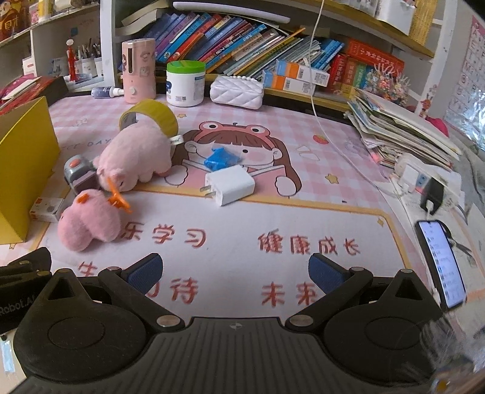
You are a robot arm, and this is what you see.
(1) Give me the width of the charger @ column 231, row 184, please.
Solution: 5.9 centimetres.
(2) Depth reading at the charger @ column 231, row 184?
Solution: 28.2 centimetres.
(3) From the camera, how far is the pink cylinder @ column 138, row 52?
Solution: 39.7 centimetres.
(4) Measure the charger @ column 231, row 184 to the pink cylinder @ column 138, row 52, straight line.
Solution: 39.6 centimetres.
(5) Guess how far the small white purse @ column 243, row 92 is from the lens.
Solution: 47.3 centimetres.
